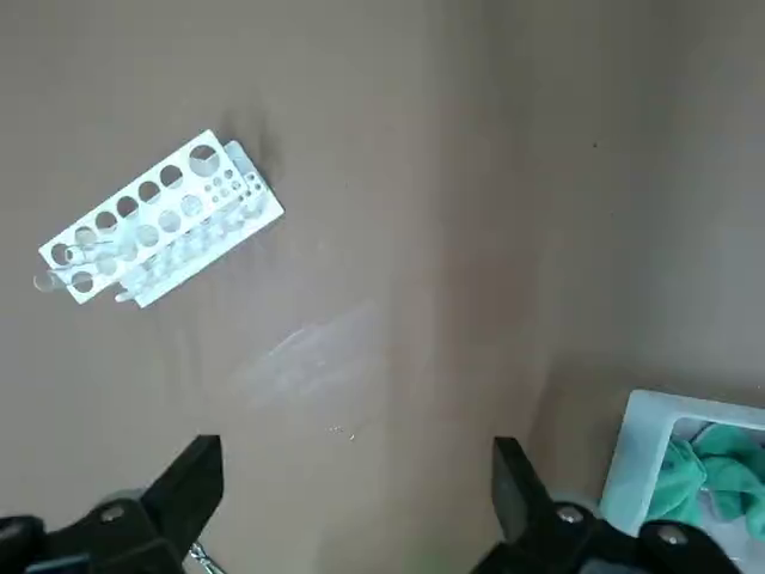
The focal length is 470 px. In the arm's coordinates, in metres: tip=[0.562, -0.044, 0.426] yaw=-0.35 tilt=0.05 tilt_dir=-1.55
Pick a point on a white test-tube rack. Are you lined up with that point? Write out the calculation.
White test-tube rack: pixel (206, 197)
Going straight down, the gripper lands at: (377, 275)
Offset right in the picture: about -0.168 m
Offset up in the picture: about 0.093 m
Picture right, in the arm's axes = (cos(yaw), sin(yaw)) = (cos(-0.35), sin(-0.35)) = (0.939, -0.343)
Picture up, in the arm's axes = (-sin(yaw), cos(yaw)) = (0.343, 0.939)
Move = offset right * picture right + offset up * picture up = -0.168 * (0.939, -0.343) + 0.093 * (0.343, 0.939) = (-0.126, 0.145) m
Goal = tip + move = (0.562, -0.044) + (-0.126, 0.145) = (0.436, 0.101) m
Length of the move = sqrt((-0.126)^2 + 0.145^2) = 0.192 m
Lined up (within 0.02 m)? 0.192 >= 0.02, so no
